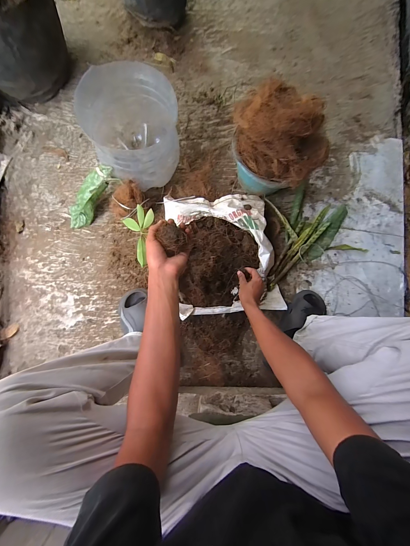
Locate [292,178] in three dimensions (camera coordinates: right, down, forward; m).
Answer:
(0.238, -0.259, 0.636)

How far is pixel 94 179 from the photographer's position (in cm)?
67.9

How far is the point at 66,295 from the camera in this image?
2.380 feet

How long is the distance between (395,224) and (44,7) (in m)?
1.26

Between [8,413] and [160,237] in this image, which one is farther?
[160,237]

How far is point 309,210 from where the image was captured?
828 mm

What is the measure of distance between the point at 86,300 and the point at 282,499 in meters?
0.68

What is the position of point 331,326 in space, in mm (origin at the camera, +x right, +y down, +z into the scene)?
(308, 133, 553)

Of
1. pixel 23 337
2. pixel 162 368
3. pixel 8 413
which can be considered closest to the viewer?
pixel 8 413

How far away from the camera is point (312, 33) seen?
970mm

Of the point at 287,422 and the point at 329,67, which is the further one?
the point at 329,67

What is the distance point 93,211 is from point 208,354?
59.5 centimetres

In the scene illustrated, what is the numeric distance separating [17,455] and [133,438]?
0.13 meters

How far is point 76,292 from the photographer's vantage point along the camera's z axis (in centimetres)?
72.8

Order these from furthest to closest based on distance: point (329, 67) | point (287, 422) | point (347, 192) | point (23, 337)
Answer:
point (329, 67) → point (347, 192) → point (23, 337) → point (287, 422)

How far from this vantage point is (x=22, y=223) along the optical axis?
74.6cm

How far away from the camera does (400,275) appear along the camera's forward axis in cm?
83.1

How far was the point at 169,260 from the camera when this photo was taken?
43.2 cm

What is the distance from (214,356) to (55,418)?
482mm

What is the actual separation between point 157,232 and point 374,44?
1.30 m

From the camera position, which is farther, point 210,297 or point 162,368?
point 210,297

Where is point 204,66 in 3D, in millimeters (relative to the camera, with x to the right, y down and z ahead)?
(-2, -781, 888)

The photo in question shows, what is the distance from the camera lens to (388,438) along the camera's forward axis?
0.34m
